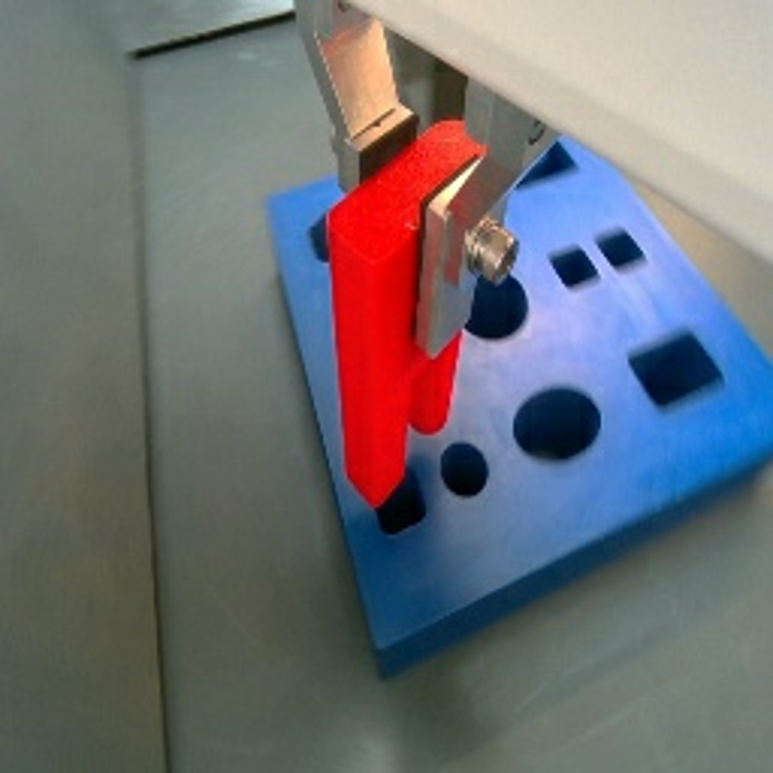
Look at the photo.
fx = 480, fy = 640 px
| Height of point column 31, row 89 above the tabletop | 6.6 cm |
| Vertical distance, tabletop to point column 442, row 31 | 21.1 cm |
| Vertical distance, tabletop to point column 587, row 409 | 4.3 cm |
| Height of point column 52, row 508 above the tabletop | 4.6 cm |
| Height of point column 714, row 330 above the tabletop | 4.9 cm |
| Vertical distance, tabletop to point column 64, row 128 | 4.7 cm |
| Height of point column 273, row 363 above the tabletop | 0.0 cm |
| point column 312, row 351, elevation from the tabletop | 4.9 cm |
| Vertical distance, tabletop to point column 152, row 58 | 0.0 cm |
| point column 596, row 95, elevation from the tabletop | 21.4 cm |
